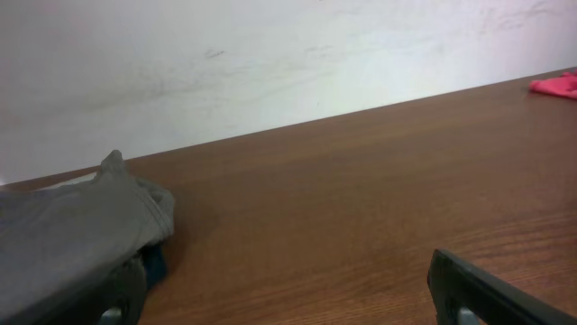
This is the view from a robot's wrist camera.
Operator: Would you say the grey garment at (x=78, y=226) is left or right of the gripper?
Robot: left
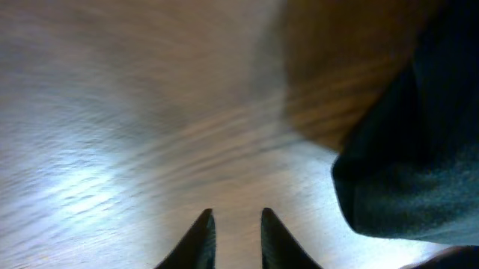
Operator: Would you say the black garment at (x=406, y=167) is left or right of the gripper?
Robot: right
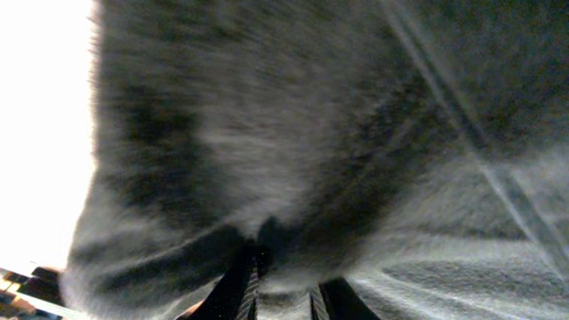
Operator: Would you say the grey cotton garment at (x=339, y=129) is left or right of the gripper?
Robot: right
